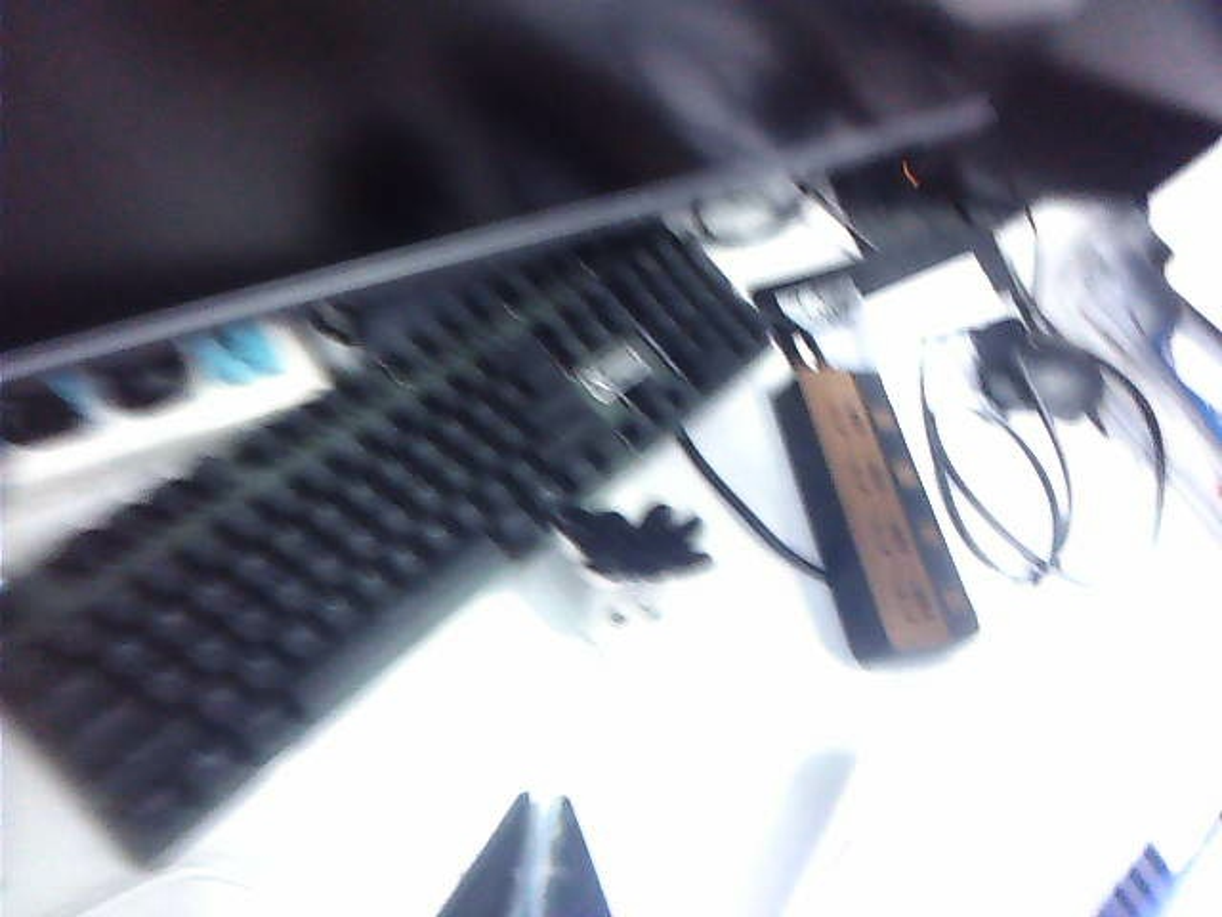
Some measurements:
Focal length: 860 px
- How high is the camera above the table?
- Roughly 42.6 cm.
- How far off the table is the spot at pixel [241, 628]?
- Roughly 3.9 cm.
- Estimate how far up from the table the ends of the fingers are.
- Roughly 32.7 cm.
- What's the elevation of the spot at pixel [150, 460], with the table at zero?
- Roughly 3.1 cm.
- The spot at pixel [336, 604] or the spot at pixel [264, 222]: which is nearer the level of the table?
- The spot at pixel [336, 604].
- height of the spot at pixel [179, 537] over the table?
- Roughly 4.4 cm.
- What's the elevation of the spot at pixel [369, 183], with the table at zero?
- Roughly 19.2 cm.
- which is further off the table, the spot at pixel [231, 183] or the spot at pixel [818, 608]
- The spot at pixel [231, 183].
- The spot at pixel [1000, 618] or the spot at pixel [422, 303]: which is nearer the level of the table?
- The spot at pixel [1000, 618].
